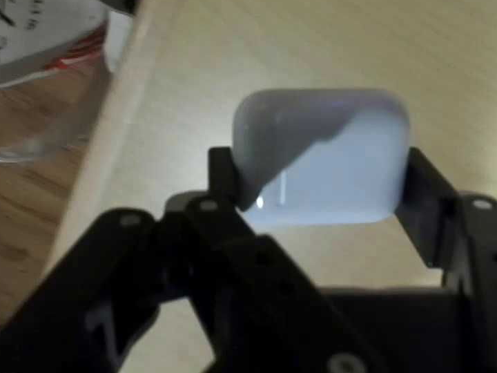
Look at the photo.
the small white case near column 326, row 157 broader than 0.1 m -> Nope
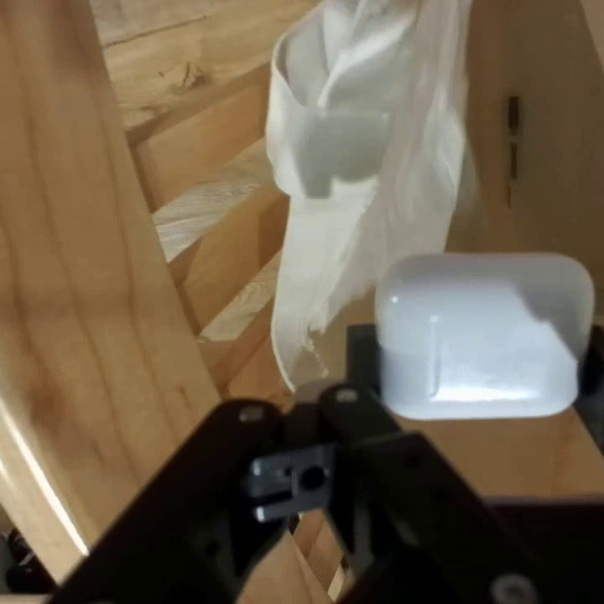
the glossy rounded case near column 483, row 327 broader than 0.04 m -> Yep
